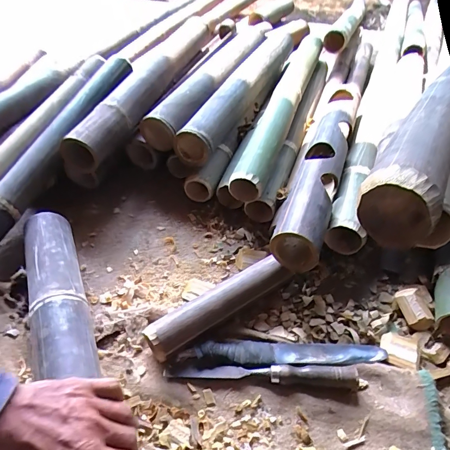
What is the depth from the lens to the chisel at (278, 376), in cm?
47.8
